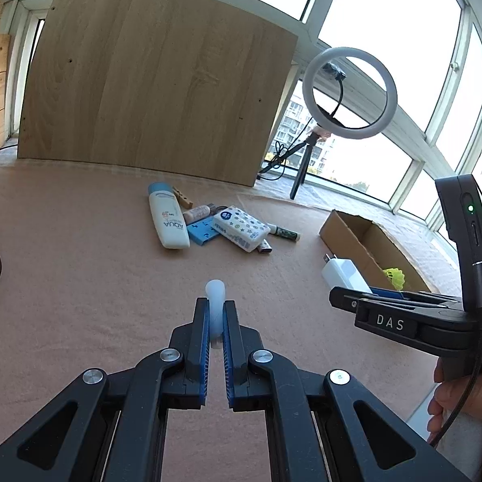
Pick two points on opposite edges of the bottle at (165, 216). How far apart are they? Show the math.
Real size ≈ 4.3 cm
Endpoints: (153, 221), (181, 211)
Size in pixels = sqrt((181 - 153)^2 + (221 - 211)^2) = 30 px
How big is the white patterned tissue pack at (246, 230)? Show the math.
Real size ≈ 7.6 cm
Endpoints: (219, 212), (261, 241)
Size in pixels = sqrt((261 - 219)^2 + (241 - 212)^2) = 51 px
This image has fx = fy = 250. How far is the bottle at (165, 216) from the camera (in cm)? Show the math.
Distance from the camera = focal length * real size / size in pixels = 250 * 4.3 / 30 = 35.8 cm
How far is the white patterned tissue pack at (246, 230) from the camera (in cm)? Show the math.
Distance from the camera = focal length * real size / size in pixels = 250 * 7.6 / 51 = 37.3 cm
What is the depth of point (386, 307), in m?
0.12
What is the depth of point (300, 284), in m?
0.35
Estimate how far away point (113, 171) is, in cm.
44.5
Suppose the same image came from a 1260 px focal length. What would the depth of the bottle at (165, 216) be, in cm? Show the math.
Distance from the camera = focal length * real size / size in pixels = 1260 * 4.3 / 30 = 180.6 cm
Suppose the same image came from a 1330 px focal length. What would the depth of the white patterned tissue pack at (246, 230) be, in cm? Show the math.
Distance from the camera = focal length * real size / size in pixels = 1330 * 7.6 / 51 = 198.2 cm
